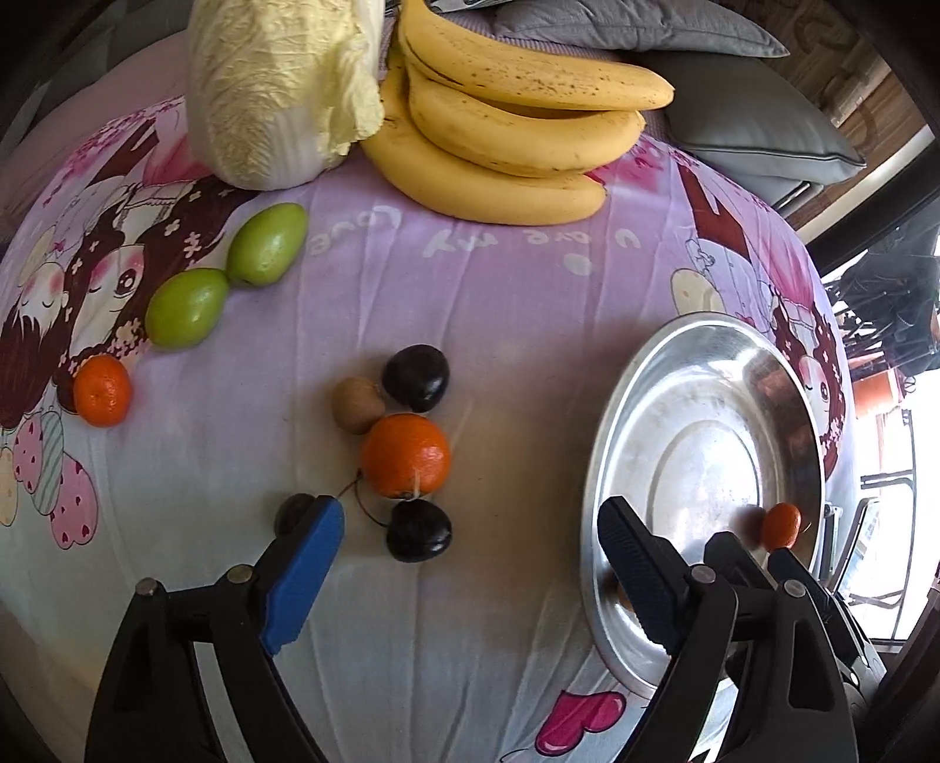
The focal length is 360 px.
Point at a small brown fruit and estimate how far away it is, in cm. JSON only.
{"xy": [357, 401], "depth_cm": 14.9}
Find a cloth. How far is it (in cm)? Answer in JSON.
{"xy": [465, 655], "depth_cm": 14.2}
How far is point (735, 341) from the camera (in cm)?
18.8
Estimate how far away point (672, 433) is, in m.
0.192
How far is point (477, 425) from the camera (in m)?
0.172
